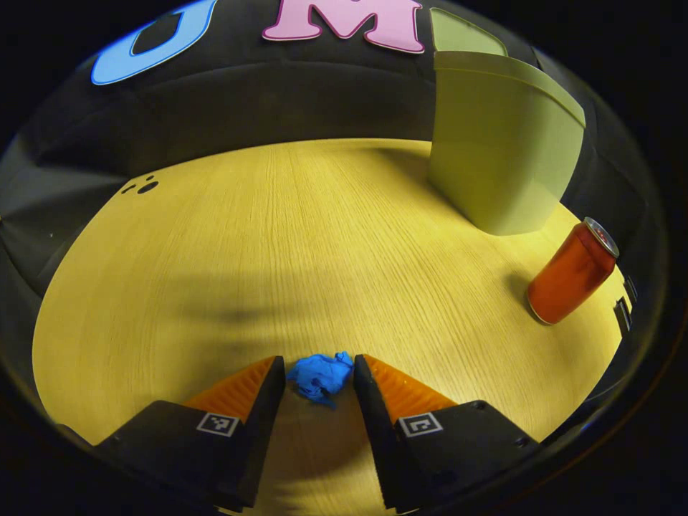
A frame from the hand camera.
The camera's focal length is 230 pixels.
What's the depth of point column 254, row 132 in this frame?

Around 17.1 in

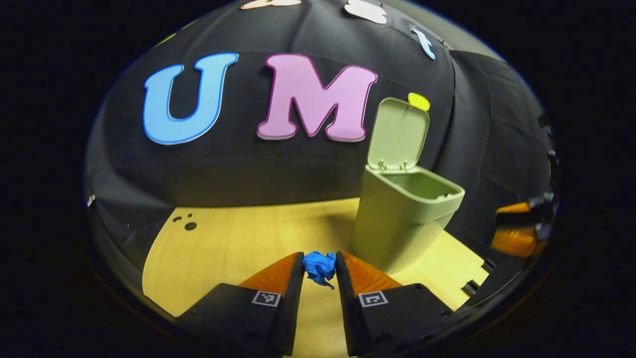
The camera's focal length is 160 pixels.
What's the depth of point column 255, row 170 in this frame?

Around 19.7 in

